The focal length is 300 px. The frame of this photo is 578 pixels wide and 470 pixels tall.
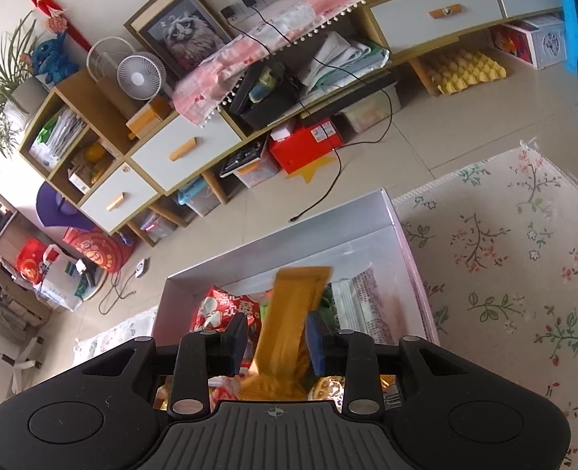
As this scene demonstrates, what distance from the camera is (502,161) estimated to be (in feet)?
0.753

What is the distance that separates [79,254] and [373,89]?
1688mm

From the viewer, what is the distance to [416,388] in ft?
0.203

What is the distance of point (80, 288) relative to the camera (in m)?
1.449

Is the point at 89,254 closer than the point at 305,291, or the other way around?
the point at 305,291

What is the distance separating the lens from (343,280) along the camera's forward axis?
195 millimetres

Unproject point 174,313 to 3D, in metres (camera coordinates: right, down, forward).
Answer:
(-0.124, 0.085, 0.301)

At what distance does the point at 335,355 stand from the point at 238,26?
1.113m

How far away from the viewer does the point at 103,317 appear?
3.887 feet

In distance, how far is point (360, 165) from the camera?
2.819 feet

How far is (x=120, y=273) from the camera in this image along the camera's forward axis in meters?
1.334

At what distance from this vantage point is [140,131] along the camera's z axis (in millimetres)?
876

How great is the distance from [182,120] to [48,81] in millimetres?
680

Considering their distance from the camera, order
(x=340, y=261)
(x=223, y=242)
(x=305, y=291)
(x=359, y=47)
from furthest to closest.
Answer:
1. (x=223, y=242)
2. (x=359, y=47)
3. (x=340, y=261)
4. (x=305, y=291)

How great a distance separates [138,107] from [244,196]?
525 millimetres

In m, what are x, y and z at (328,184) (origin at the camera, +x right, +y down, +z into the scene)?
(0.119, -0.152, 0.885)

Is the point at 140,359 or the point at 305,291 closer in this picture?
the point at 140,359
